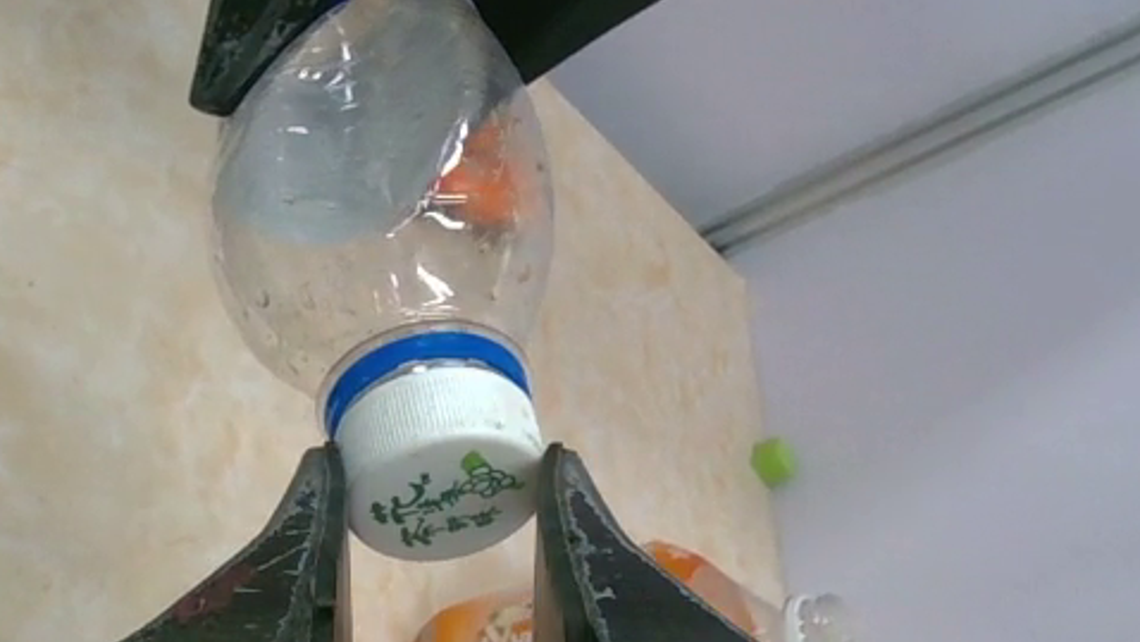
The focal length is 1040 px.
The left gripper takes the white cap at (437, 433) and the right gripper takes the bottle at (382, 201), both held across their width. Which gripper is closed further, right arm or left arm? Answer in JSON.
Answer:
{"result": "left arm"}
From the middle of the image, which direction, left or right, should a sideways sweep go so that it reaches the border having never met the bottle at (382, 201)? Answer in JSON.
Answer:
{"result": "right"}
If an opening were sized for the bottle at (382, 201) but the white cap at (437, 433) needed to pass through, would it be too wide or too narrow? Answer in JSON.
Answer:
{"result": "too wide"}
